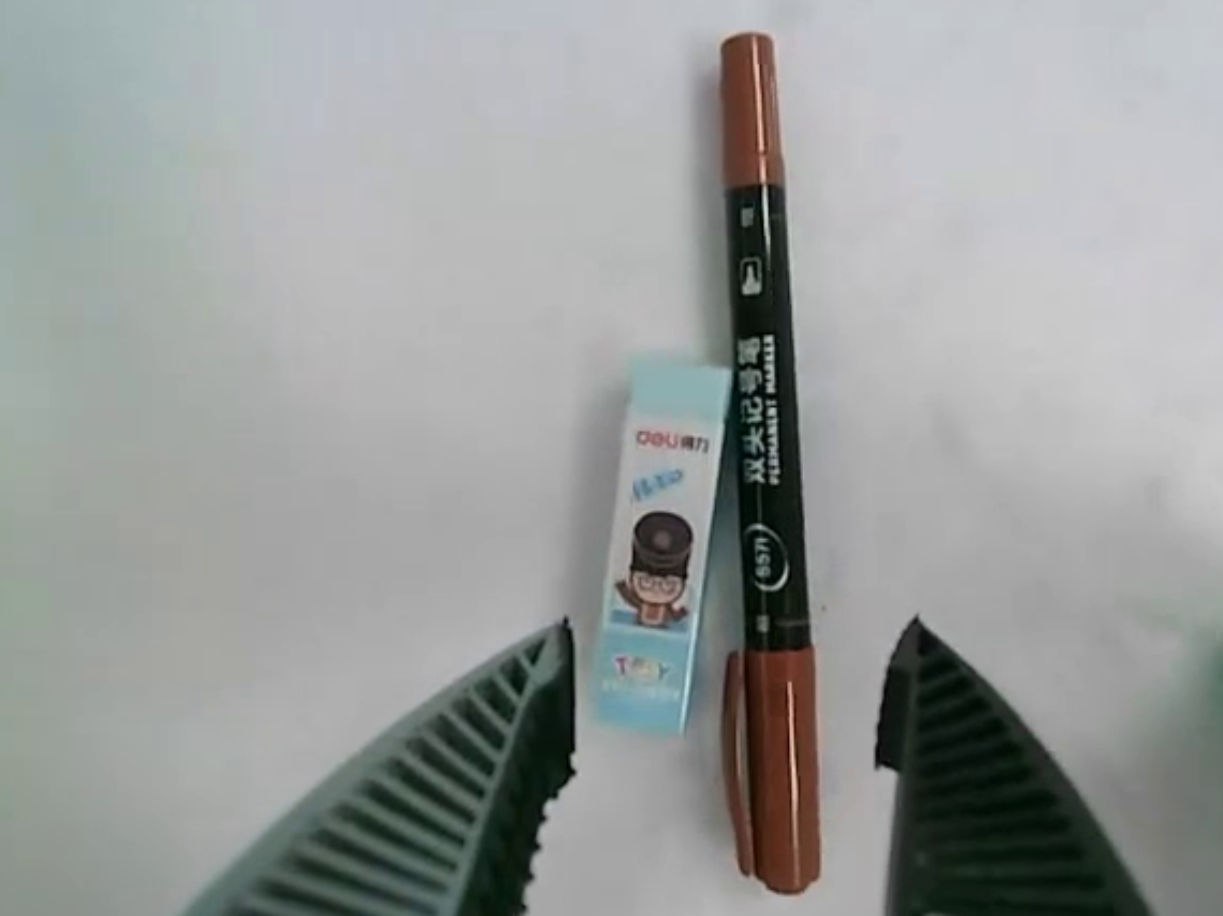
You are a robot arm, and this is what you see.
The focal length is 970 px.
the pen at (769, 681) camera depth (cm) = 16
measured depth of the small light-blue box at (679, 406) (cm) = 16
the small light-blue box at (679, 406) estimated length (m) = 0.06
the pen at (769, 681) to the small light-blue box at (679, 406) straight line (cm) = 5
